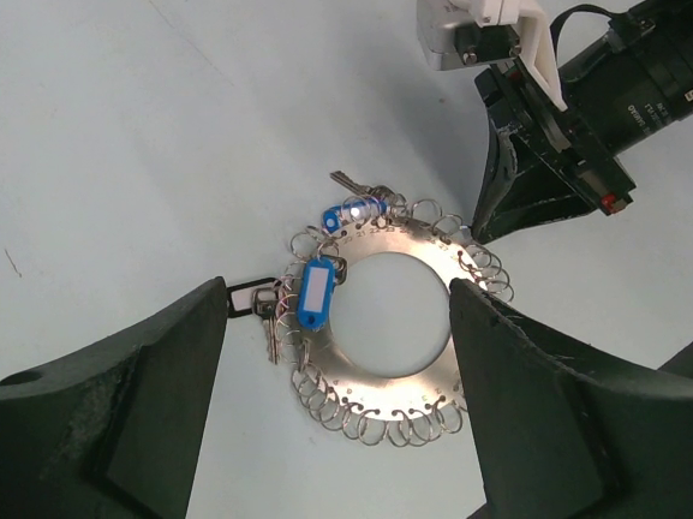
Are the fingertips left or right of the blue-tagged key at (317, 290) from this viewpoint?
right
Advancing 0.2 meters: do the gripper fingertips stop short of the blue-tagged key at (317, 290)?
no
